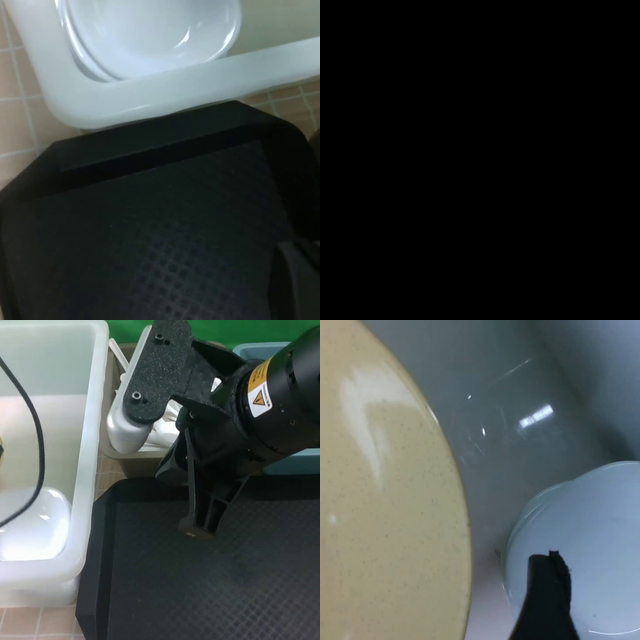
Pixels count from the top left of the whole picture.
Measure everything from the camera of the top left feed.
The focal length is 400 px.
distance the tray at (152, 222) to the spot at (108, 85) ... 16 centimeters
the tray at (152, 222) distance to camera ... 35 centimeters
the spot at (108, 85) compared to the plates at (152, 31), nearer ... the spot at (108, 85)
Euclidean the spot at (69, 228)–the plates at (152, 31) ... 18 centimeters
